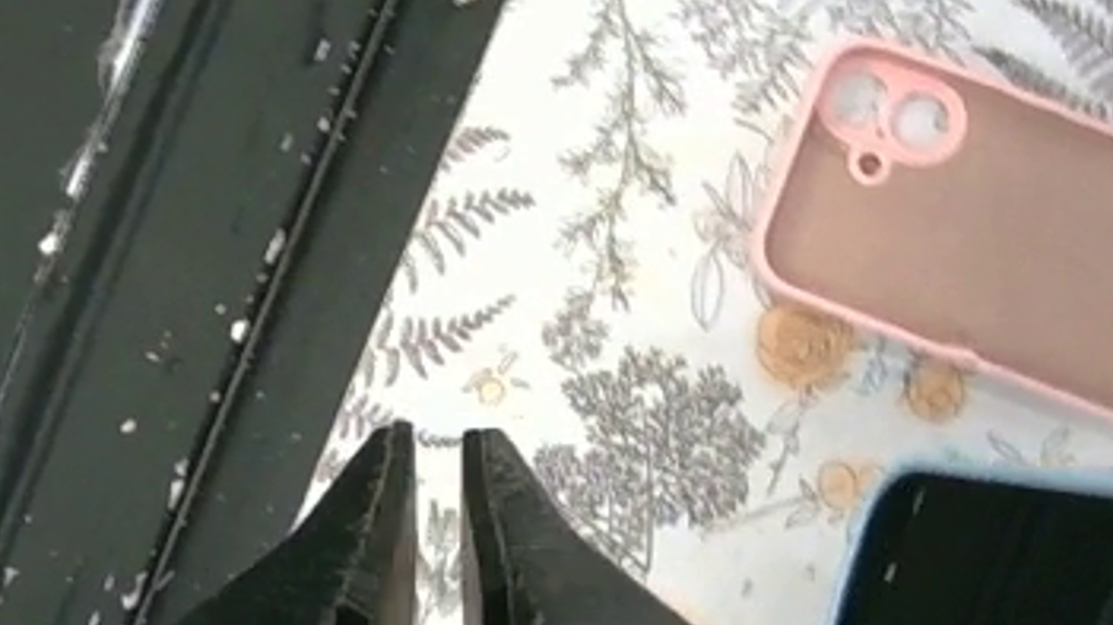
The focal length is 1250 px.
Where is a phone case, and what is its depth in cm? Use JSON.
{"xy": [949, 210], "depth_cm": 34.7}
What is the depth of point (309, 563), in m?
0.103
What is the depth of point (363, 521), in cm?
11.2
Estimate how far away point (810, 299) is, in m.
0.340
